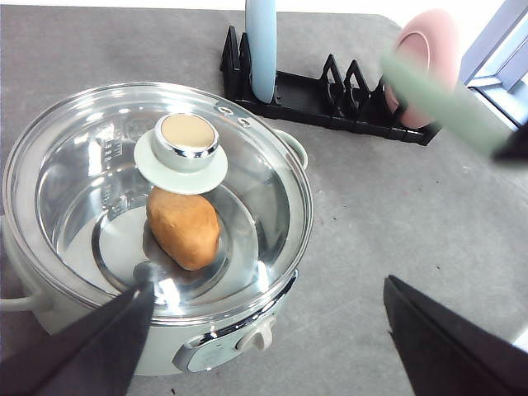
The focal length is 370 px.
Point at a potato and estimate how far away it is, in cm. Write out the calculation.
Location: (184, 220)
Edge pixels: (150, 224), (218, 237)
Apparent size = √((218 - 150)² + (237 - 224)²) = 69 px
Actual size ≈ 6.6 cm
Distance from the camera = focal length × actual size / apparent size = 370 × 6.6 / 69 = 35.4 cm
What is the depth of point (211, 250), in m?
0.347
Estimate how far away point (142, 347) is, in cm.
11.6
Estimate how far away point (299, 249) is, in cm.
31.5
